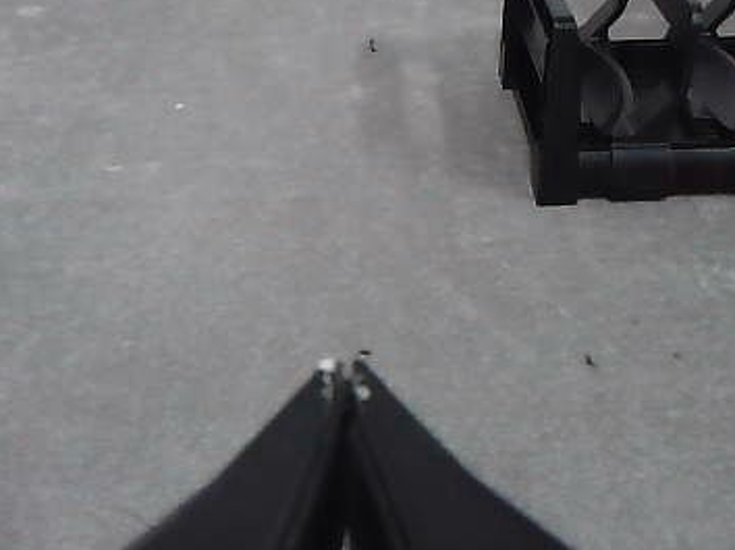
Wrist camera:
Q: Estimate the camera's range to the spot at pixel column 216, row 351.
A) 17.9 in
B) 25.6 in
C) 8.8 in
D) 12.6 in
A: D
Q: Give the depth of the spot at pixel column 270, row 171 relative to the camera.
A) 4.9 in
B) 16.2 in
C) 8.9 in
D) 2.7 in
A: B
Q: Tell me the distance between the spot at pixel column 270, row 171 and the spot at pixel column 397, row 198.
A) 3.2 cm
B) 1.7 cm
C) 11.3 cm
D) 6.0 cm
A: D
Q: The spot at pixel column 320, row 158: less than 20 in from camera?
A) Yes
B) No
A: A
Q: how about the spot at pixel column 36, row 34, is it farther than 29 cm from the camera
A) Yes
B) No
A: A
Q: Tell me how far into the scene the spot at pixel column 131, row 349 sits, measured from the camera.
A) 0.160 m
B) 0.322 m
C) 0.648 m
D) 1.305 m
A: B
